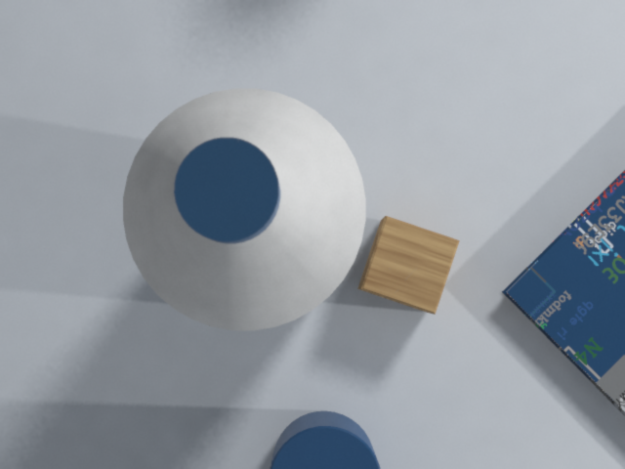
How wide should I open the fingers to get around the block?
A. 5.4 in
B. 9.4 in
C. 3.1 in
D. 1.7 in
D. 1.7 in
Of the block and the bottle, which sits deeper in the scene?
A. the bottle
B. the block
B. the block
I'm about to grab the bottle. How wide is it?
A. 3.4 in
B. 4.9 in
A. 3.4 in
